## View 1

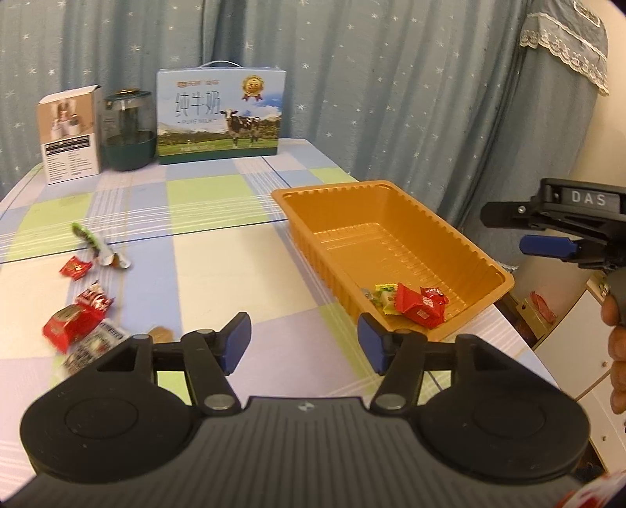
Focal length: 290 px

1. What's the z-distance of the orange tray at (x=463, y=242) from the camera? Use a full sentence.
The estimated depth of the orange tray at (x=463, y=242) from the camera is 13.9 inches.
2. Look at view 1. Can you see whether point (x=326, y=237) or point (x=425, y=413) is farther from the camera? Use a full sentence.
Measured from the camera, the farther of point (x=326, y=237) and point (x=425, y=413) is point (x=326, y=237).
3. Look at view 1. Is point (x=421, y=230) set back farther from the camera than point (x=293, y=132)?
No
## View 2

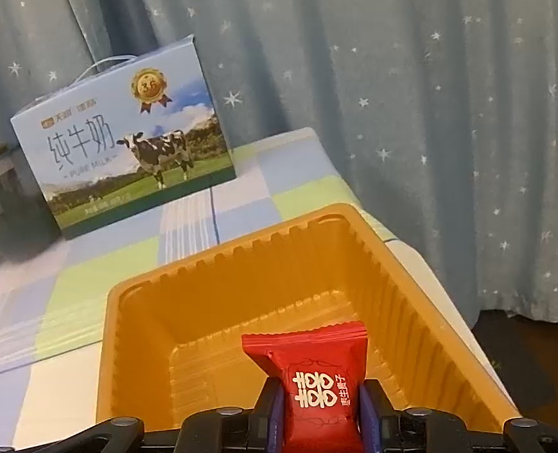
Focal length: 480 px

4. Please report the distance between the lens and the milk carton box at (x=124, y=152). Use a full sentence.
The z-distance from the camera to the milk carton box at (x=124, y=152) is 25.1 inches.
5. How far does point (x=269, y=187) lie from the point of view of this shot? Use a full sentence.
Along the camera's viewing axis, point (x=269, y=187) is 24.4 inches out.
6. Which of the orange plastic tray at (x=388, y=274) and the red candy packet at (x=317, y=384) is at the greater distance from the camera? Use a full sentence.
Of the orange plastic tray at (x=388, y=274) and the red candy packet at (x=317, y=384), the camera is farther from the orange plastic tray.
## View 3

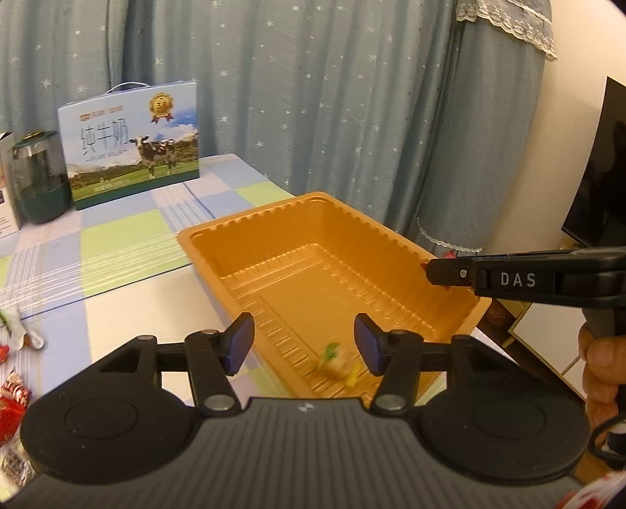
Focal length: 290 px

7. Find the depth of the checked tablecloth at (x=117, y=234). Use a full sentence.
The camera sees the checked tablecloth at (x=117, y=234) at a depth of 15.2 inches.
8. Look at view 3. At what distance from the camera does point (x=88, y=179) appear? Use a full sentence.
The depth of point (x=88, y=179) is 16.8 inches.
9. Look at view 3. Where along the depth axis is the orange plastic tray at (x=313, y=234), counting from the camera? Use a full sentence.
From the lens, the orange plastic tray at (x=313, y=234) is about 16.2 inches away.
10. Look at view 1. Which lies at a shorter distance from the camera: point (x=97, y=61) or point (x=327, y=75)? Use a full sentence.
The nearer to the camera, of point (x=97, y=61) and point (x=327, y=75), is point (x=97, y=61).
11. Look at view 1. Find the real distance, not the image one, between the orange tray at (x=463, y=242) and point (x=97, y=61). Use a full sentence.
The distance from the orange tray at (x=463, y=242) to point (x=97, y=61) is 35.7 inches.
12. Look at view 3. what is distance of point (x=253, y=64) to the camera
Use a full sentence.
Point (x=253, y=64) sits 27.1 inches from the camera.
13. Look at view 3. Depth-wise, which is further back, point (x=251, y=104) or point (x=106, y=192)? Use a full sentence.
Ranking point (x=251, y=104) and point (x=106, y=192) by depth, the farther comes out as point (x=251, y=104).
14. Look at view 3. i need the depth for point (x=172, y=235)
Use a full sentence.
The camera sees point (x=172, y=235) at a depth of 15.7 inches.
